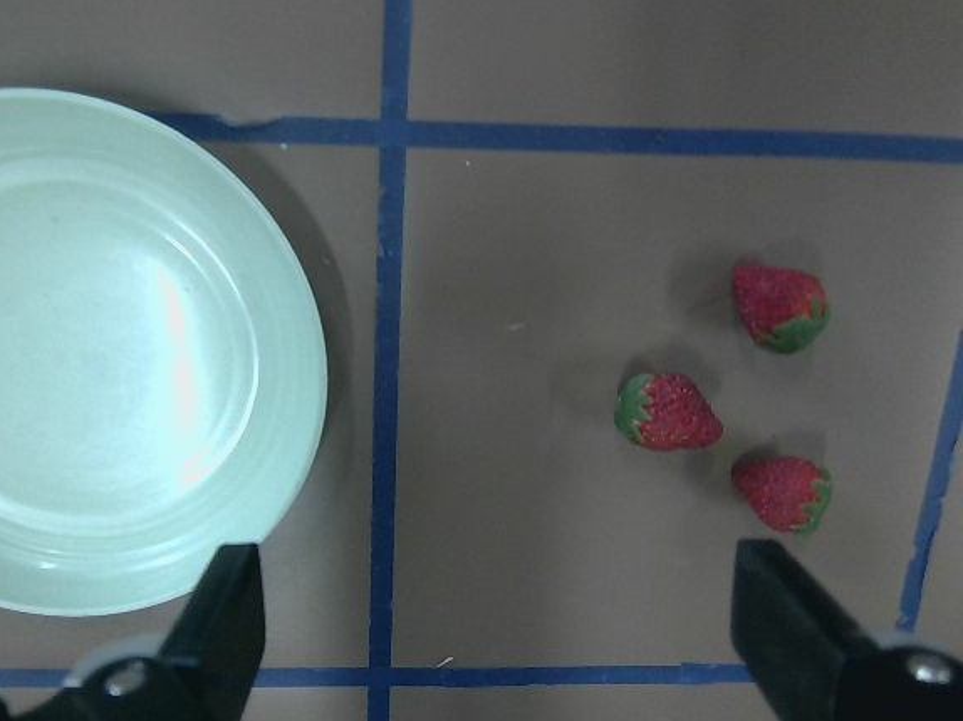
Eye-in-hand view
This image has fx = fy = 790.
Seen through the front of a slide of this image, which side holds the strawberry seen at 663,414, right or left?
right
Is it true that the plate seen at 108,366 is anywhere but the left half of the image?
no
